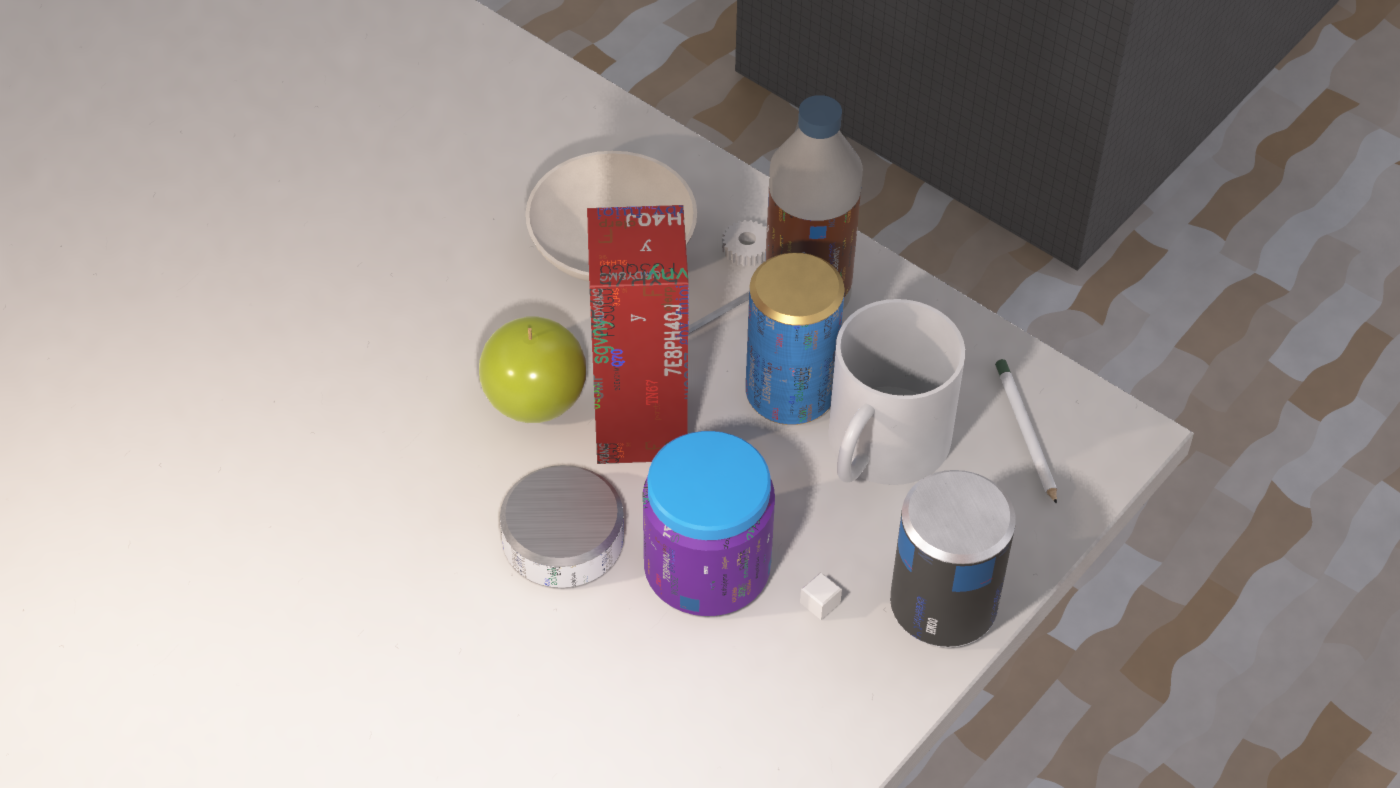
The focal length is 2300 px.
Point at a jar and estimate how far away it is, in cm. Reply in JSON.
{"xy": [708, 523], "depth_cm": 149.0}
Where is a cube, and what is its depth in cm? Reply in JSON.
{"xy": [820, 595], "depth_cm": 155.8}
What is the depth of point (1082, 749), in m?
2.381
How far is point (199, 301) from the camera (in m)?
1.739
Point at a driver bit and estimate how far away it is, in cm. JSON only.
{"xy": [718, 312], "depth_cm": 173.0}
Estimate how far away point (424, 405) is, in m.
1.680
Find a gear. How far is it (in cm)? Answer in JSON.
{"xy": [742, 250], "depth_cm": 176.2}
